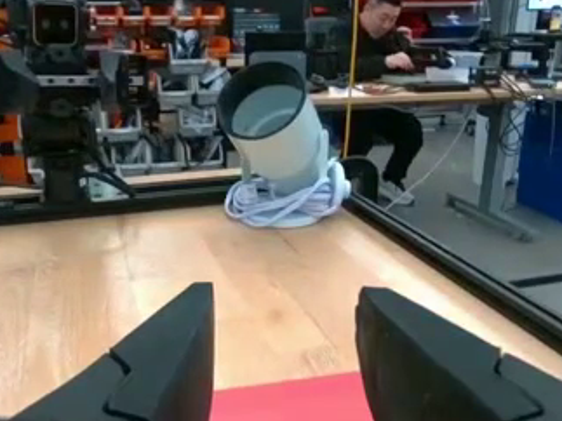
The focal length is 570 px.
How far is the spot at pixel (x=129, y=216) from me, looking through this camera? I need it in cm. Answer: 71.5 cm or so.
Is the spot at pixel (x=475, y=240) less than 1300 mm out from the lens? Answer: No
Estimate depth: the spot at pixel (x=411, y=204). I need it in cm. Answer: Depth: 343.2 cm.
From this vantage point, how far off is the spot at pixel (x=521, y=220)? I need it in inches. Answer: Around 126.7 in.
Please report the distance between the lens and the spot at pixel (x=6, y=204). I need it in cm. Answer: The spot at pixel (x=6, y=204) sits about 68.3 cm away.
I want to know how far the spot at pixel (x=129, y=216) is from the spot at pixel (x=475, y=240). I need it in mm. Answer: Estimated: 2513 mm.
